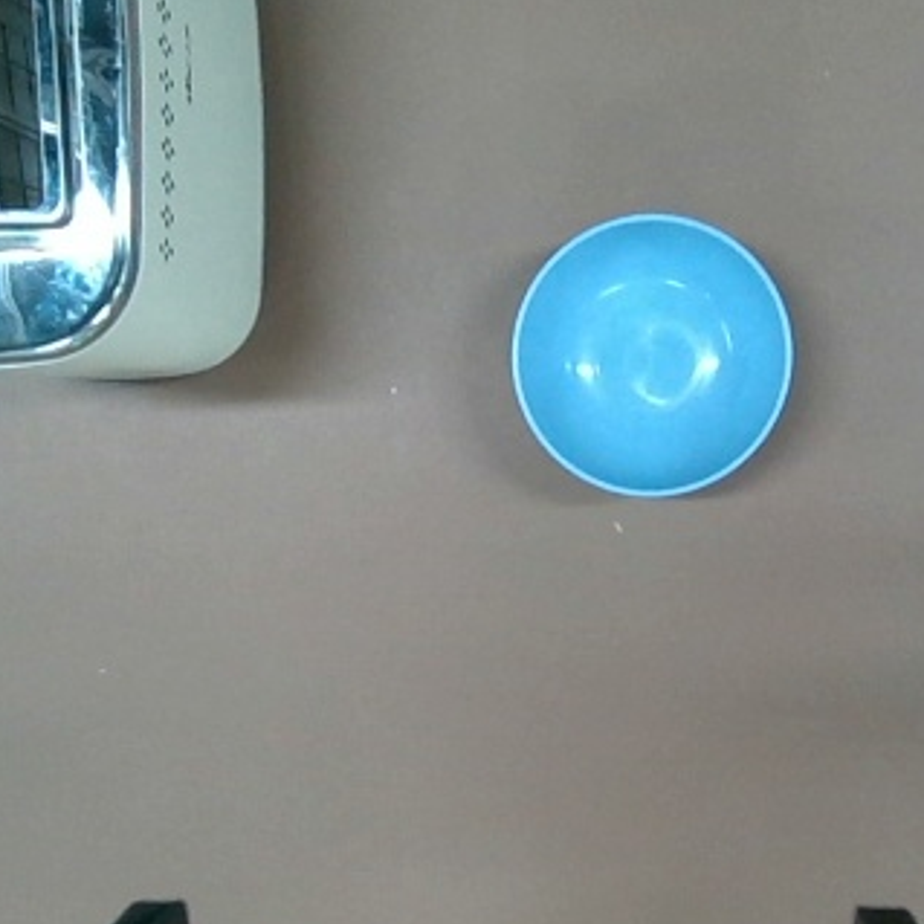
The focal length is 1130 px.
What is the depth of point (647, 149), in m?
0.585
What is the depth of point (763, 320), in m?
0.557
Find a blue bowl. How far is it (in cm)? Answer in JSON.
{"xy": [656, 343], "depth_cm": 57.1}
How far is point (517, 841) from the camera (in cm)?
62.8
